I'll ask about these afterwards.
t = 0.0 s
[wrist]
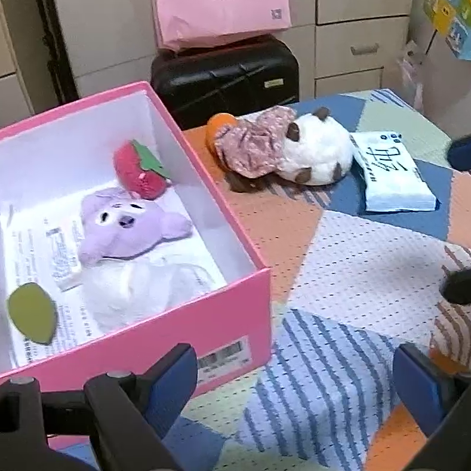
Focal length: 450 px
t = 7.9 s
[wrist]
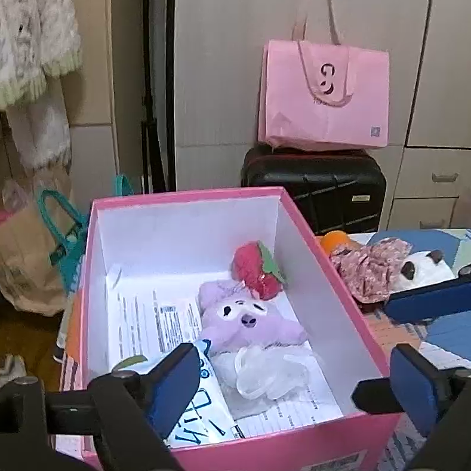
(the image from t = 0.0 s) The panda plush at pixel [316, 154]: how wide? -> 2.8 in
